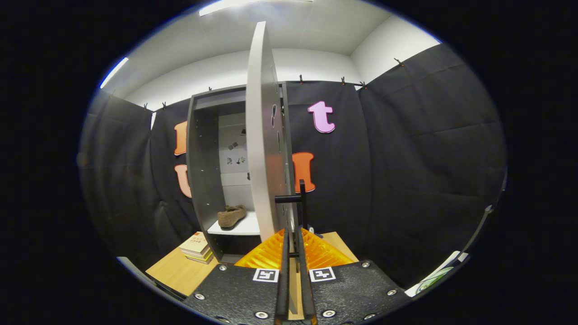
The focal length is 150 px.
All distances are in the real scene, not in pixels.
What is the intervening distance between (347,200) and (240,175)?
2.352 ft

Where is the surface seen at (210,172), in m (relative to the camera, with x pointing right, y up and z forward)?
(-0.357, -0.019, 0.571)

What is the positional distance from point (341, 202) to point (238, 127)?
0.829m

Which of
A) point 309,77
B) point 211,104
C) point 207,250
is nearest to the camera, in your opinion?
point 211,104

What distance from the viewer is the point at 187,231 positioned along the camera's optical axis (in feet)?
2.859

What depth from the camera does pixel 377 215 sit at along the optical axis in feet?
3.065

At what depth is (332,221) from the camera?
94.7 cm

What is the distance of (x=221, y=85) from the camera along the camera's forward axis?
3.241 feet

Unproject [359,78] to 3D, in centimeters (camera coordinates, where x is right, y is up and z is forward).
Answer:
(65.6, 102.1, 108.7)

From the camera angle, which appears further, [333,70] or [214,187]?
[333,70]

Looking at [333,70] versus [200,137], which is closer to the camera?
[200,137]

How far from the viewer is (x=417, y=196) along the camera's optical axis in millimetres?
645

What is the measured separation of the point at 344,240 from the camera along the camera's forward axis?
954 millimetres

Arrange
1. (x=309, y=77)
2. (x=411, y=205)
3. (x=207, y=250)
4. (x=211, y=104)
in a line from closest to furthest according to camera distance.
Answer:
(x=211, y=104), (x=207, y=250), (x=411, y=205), (x=309, y=77)

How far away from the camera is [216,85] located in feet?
3.227

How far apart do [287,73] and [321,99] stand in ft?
1.549

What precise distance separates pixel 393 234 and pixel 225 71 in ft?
6.965

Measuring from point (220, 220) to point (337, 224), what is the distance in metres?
0.804

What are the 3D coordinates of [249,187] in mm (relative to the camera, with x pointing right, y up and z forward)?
(-215, -109, 709)

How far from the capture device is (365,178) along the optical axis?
0.954 meters

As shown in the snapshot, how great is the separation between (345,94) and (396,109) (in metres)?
0.408

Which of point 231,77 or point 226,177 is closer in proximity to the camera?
point 226,177

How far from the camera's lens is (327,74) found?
1073 millimetres
